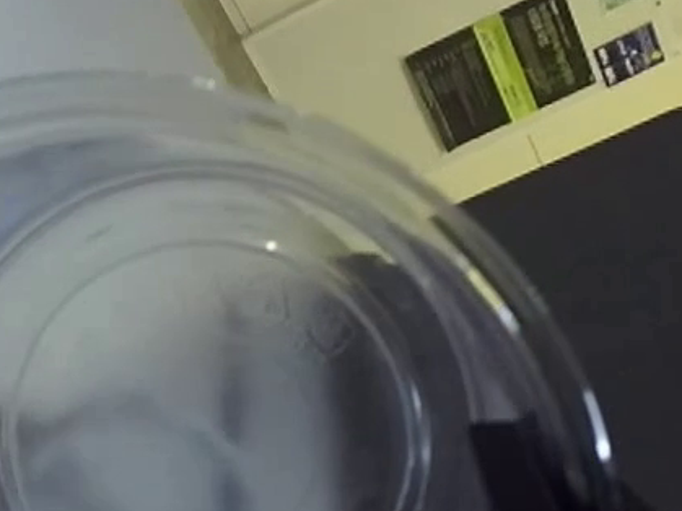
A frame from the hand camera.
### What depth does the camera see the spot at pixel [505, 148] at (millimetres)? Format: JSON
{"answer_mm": 5378}

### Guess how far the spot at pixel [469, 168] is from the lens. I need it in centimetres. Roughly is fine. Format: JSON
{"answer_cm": 540}

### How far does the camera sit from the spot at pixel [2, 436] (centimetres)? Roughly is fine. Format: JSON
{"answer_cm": 19}

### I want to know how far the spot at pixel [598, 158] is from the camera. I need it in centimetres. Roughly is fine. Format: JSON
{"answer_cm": 116}

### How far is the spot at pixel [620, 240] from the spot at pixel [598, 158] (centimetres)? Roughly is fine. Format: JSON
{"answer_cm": 13}

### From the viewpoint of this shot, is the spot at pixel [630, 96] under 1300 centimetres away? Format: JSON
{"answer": true}

